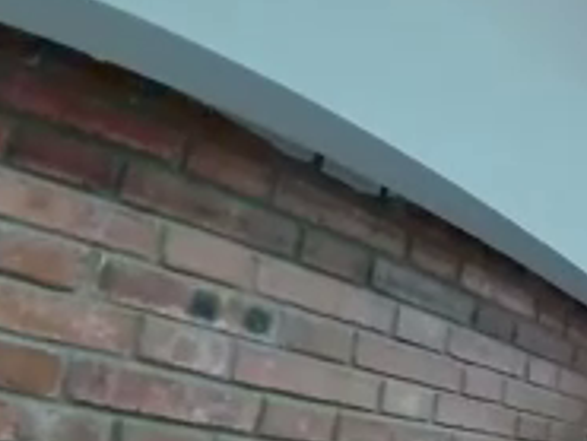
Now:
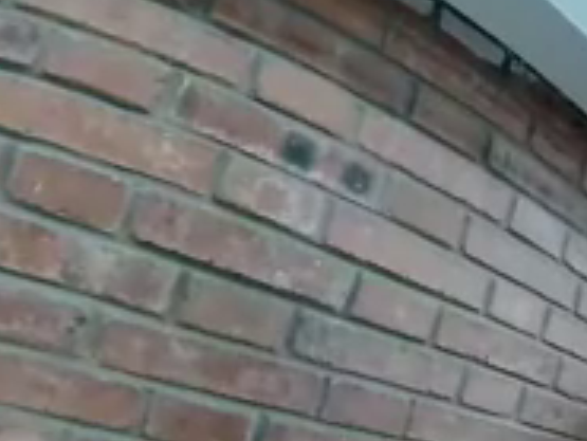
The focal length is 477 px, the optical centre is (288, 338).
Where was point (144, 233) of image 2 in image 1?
[80, 394]
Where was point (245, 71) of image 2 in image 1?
[154, 242]
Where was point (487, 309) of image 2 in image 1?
[380, 407]
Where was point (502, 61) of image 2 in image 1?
[379, 193]
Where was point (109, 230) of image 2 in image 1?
[50, 395]
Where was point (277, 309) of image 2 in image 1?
[198, 440]
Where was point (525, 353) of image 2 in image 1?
[419, 437]
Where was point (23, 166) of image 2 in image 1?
out of view
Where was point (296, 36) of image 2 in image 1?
[195, 204]
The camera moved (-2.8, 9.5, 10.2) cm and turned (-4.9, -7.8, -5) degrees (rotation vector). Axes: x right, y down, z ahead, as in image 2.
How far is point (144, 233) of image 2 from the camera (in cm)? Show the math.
Match in image 1: (80, 394)
Lens distortion: too large to triangulate
Depth by eye ≈ 41.7 cm
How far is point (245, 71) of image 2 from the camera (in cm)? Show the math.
Match in image 1: (154, 242)
Lens distortion: too large to triangulate
Depth by eye ≈ 42.8 cm
